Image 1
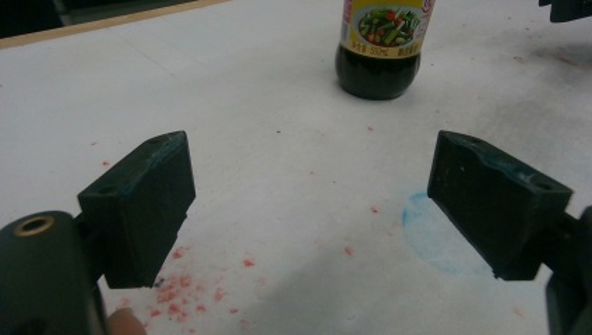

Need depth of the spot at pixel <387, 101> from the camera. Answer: 0.298 m.
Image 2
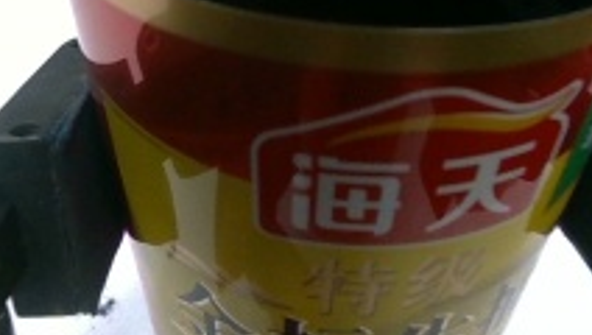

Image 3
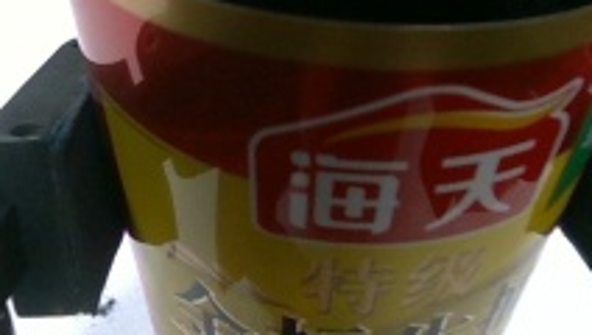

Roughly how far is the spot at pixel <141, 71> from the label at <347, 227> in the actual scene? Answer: 0.028 m.
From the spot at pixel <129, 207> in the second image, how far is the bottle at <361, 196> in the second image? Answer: 0.038 m.
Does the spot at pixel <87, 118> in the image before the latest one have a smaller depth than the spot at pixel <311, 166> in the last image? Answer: Nope.
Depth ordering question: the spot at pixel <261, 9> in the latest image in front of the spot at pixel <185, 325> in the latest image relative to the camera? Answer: Yep.
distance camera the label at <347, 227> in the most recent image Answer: 0.067 m.
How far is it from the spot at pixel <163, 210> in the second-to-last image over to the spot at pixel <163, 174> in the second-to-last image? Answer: 0.007 m.
